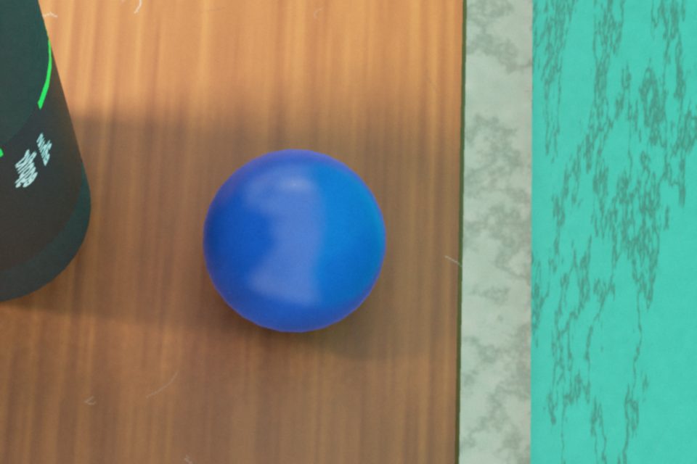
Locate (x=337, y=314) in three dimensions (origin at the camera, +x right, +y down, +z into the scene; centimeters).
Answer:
(-0.4, 2.9, 60.3)

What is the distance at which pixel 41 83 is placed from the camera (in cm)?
49.9

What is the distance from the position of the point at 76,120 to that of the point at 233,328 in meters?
0.10

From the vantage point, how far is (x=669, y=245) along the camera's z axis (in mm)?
961

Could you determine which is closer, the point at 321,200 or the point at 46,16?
the point at 321,200

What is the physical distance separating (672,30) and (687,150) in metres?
0.09

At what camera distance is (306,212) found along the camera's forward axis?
585mm

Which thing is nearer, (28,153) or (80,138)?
(28,153)

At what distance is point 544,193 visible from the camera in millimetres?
1405

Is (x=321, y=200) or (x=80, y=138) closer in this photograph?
(x=321, y=200)

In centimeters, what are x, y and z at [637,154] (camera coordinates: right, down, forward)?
(18.1, -4.8, 105.8)

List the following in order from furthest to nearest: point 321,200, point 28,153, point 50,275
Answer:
point 50,275 > point 321,200 > point 28,153

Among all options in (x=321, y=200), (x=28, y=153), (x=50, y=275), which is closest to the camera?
(x=28, y=153)

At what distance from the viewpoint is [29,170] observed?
0.53 metres

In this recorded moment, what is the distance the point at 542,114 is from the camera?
4.705 feet

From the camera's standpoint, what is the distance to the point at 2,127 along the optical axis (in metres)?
0.49

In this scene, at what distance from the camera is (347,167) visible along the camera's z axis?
2.005 feet

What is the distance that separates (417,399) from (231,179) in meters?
0.11

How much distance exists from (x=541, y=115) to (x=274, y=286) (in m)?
0.88

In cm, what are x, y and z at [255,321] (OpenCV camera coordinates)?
(-3.4, 3.2, 60.8)

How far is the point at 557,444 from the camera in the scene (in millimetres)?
1285

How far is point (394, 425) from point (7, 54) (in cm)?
23.7

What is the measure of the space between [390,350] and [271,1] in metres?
0.15
